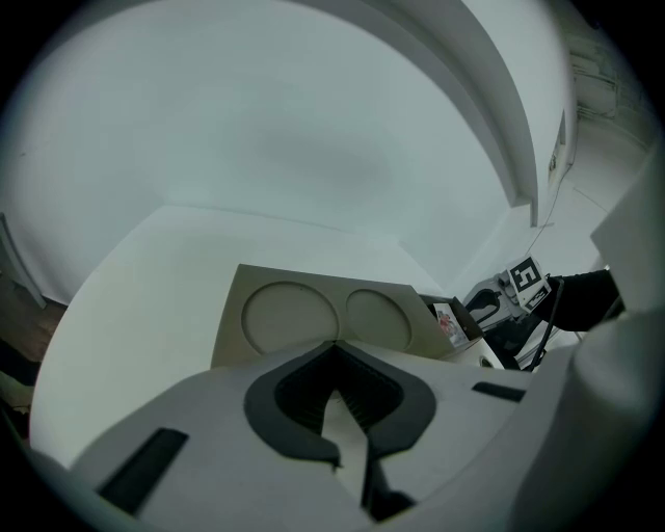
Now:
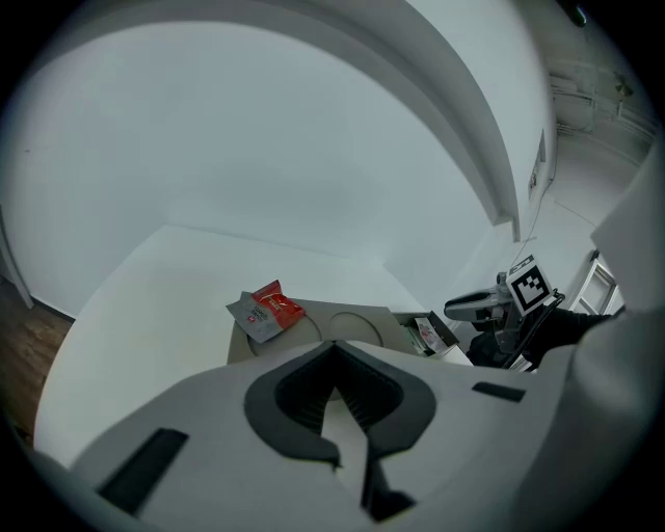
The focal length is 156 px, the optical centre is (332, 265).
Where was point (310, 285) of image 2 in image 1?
[321, 262]
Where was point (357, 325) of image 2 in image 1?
[379, 305]
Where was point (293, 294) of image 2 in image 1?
[305, 269]
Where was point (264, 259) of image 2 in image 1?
[270, 235]
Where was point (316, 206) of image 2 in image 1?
[325, 177]
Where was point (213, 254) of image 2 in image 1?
[215, 232]
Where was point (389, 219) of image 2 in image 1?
[405, 192]
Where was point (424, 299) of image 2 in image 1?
[439, 281]
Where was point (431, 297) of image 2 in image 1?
[446, 279]
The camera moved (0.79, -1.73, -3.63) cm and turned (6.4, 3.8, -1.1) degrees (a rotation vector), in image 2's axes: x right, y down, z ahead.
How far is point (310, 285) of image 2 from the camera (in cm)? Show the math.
Same point in image 1: (321, 262)
Lens distortion: small
Without the rotation = (321, 262) rotated by (-6.4, -3.8, 1.1) degrees = (310, 279)
Disparity in y = 279 - 285 = -6 px, too small to triangulate
Estimated depth ≈ 36.1 cm
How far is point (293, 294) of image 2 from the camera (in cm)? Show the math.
Same point in image 1: (305, 269)
Lens distortion: small
Without the rotation = (305, 269) rotated by (-6.4, -3.8, 1.1) degrees = (294, 286)
Disparity in y = 286 - 294 = -8 px, too small to triangulate
Estimated depth ≈ 31.2 cm
